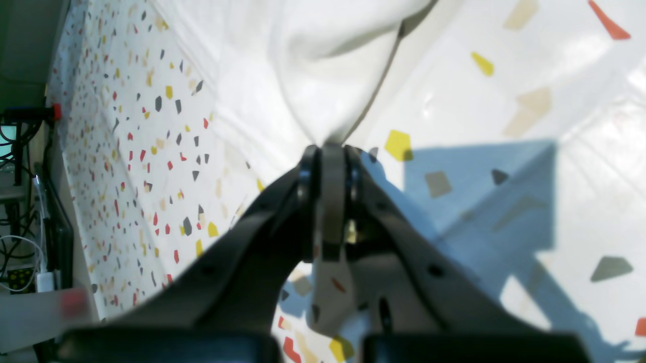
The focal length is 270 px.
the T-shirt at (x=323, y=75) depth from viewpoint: 117 millimetres
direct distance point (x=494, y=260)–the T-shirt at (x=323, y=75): 95 millimetres
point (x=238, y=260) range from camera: 66 millimetres
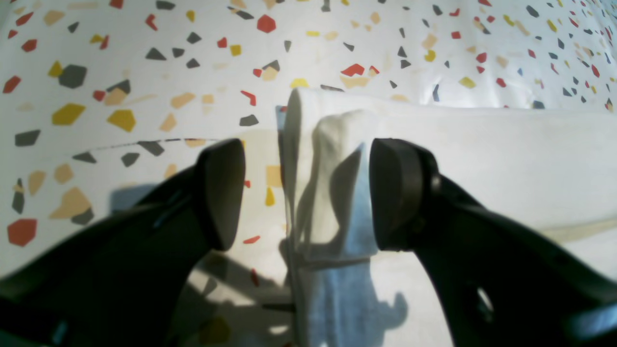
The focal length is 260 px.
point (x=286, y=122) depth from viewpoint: 145 millimetres
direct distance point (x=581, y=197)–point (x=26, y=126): 326 millimetres
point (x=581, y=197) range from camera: 174 millimetres
